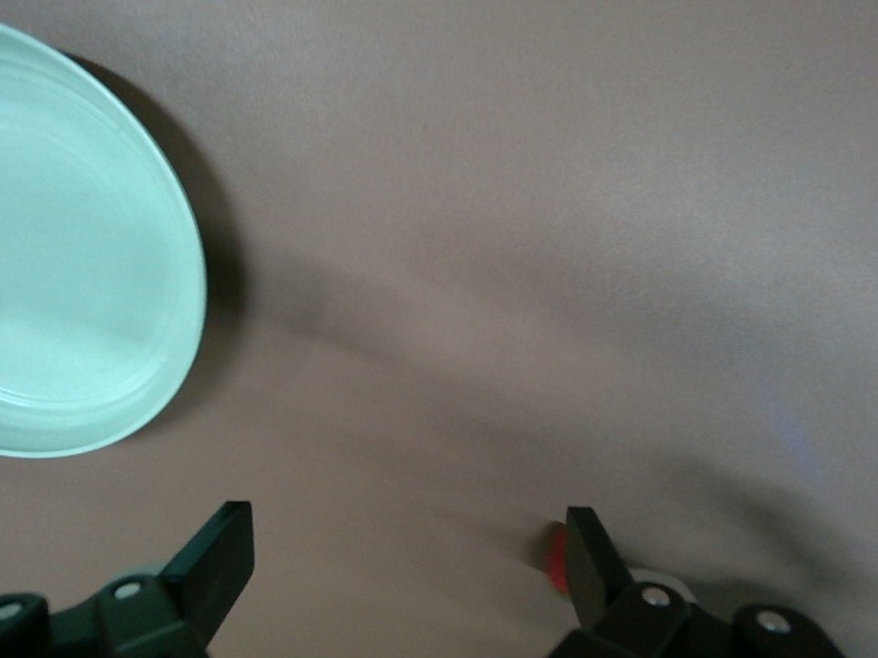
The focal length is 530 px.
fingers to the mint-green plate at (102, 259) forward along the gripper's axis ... 10 cm
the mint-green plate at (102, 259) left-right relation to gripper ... left
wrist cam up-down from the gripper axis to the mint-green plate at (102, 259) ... 9 cm up
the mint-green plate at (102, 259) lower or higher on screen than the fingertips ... higher
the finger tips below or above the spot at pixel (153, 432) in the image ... below
